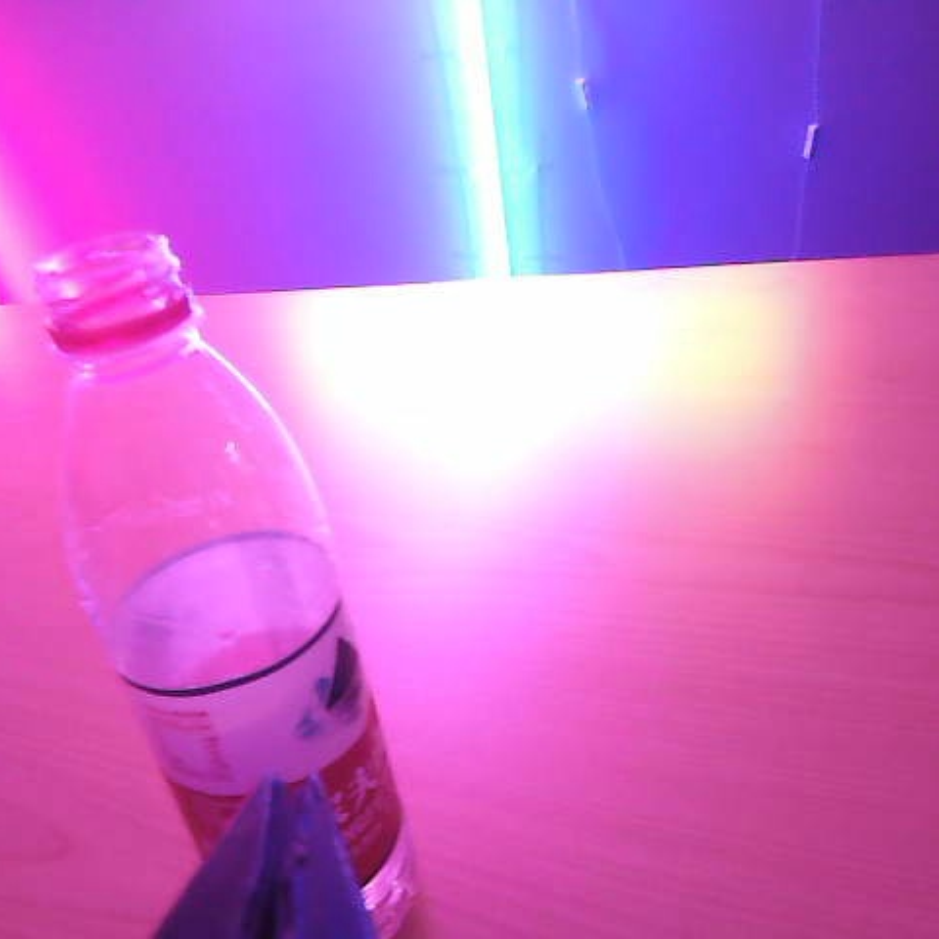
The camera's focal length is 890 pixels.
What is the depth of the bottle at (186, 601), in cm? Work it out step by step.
Actual size ≈ 6.1 cm
Opposite edges: (95, 625), (334, 563)
Apparent size = √((334 - 95)² + (625 - 563)²) = 247 px
Distance from the camera = focal length · actual size / apparent size = 890 · 6.1 / 247 = 22.0 cm
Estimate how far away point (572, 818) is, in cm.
31.7
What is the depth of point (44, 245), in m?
2.576
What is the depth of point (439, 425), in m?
0.589
